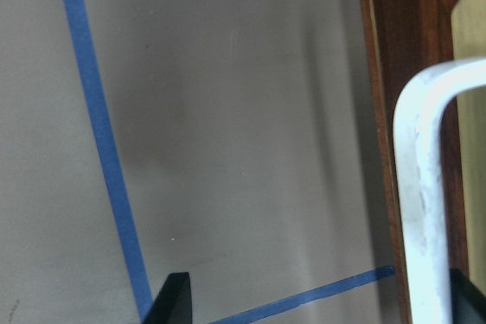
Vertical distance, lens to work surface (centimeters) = 25.1
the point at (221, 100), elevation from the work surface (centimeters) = 0.0
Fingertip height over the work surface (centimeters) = 11.3
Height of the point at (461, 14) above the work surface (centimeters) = 12.3
